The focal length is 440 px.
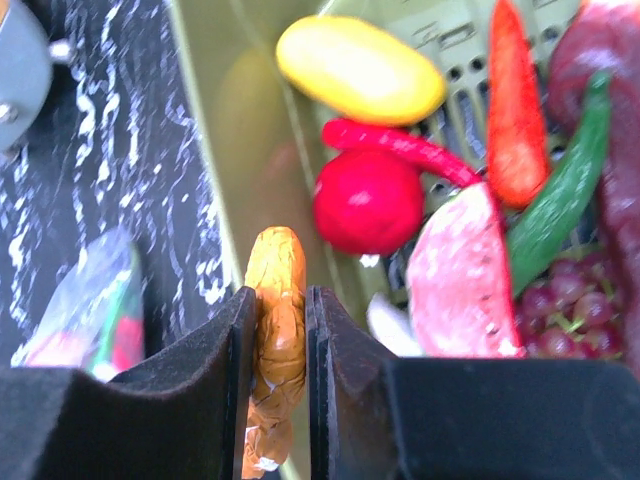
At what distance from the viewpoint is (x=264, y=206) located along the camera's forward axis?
9.96 inches

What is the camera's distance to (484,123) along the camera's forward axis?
1.006 feet

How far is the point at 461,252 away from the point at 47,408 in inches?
10.21

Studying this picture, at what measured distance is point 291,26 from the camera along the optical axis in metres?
0.302

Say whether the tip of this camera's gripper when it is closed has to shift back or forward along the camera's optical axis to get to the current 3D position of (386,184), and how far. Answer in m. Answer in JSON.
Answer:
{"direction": "forward", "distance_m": 0.119}

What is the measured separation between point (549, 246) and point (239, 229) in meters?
0.175

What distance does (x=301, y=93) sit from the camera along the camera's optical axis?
0.332m

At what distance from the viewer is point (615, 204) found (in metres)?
0.238

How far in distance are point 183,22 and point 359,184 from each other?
0.437 ft

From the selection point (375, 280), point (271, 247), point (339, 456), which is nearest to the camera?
point (339, 456)

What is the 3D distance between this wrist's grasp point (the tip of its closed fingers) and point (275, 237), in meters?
0.025

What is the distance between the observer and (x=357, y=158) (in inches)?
10.99

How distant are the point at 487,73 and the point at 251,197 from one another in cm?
19.1

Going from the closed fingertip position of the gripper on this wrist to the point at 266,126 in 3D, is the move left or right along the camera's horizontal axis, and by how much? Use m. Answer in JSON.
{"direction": "left", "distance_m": 0.022}

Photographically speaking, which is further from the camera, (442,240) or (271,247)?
(442,240)

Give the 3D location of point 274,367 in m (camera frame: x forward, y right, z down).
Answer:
(0.127, -0.014, 0.038)

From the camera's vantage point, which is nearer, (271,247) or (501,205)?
(271,247)

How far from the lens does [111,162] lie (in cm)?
47.8

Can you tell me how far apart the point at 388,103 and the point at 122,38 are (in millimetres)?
345

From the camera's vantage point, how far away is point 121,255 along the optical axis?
470mm

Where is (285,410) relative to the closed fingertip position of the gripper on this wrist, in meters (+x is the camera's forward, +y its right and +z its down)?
(-0.018, 0.002, 0.033)

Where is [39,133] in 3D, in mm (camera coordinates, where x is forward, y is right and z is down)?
(525, -349, -133)

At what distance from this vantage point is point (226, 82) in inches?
9.90

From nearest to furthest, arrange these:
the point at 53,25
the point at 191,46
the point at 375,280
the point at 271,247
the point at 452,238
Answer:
the point at 271,247 < the point at 191,46 < the point at 452,238 < the point at 375,280 < the point at 53,25

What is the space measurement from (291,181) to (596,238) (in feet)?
0.652

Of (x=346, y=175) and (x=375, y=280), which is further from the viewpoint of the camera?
(x=375, y=280)

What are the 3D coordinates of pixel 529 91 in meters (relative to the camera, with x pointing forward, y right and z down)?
(0.272, 0.130, -0.092)
